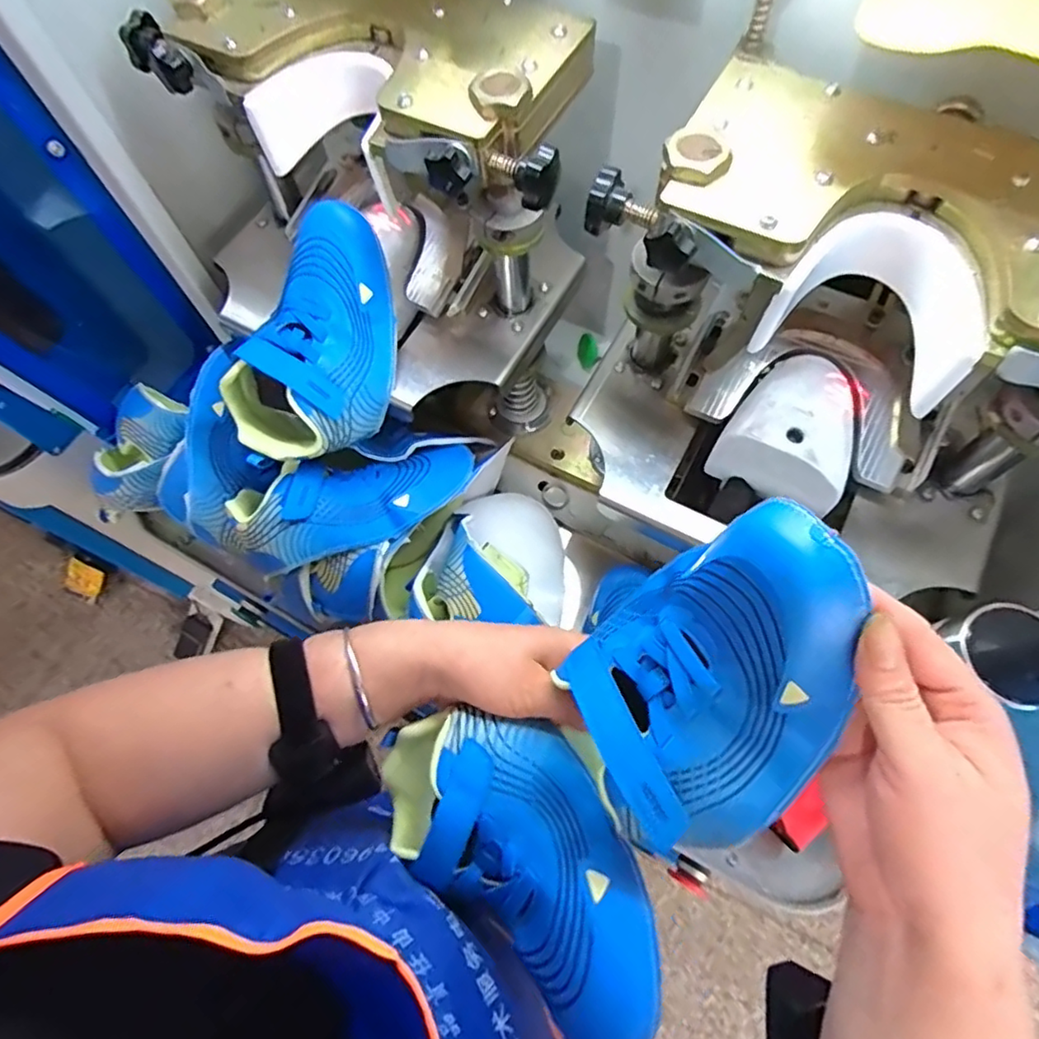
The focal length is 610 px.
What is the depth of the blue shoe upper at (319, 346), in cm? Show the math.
Endpoints: (364, 216), (246, 447)
True size ≈ 21.8 cm
Apparent size = √((364 − 246)² + (447 − 216)²) = 259 px
Depth = focal length × true size ÷ apparent size = 610 × 21.8 ÷ 259 = 51.3 cm
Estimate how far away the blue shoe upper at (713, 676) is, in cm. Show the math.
Endpoints: (607, 805), (860, 563)
True size ≈ 17.4 cm
Apparent size = √((860 − 607)² + (805 − 563)²) = 350 px
Depth = focal length × true size ÷ apparent size = 610 × 17.4 ÷ 350 = 30.3 cm
